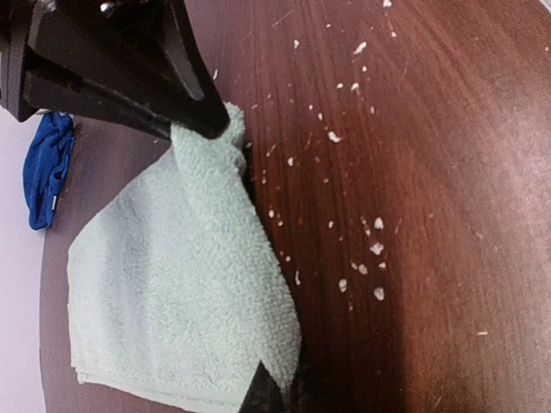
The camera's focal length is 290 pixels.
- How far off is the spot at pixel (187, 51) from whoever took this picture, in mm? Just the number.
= 96
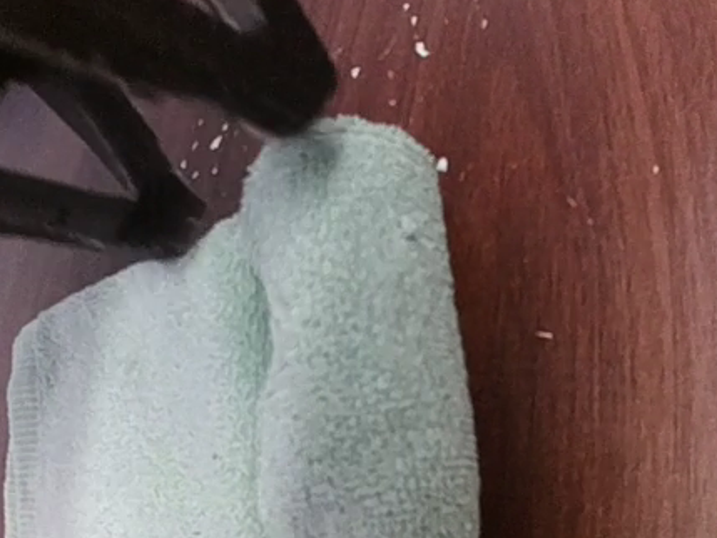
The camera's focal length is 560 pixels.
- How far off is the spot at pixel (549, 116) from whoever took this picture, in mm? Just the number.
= 122
